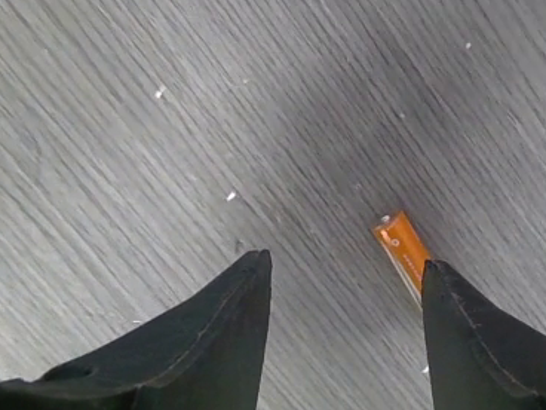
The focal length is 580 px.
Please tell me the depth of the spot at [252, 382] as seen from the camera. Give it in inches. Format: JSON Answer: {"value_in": 4.9}
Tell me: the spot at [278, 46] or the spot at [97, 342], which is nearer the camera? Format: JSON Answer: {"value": "spot at [278, 46]"}
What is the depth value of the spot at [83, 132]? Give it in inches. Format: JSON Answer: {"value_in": 6.7}
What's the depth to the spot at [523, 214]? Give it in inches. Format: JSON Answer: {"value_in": 6.2}
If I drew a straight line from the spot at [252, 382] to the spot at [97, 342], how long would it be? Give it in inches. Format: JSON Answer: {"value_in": 3.1}
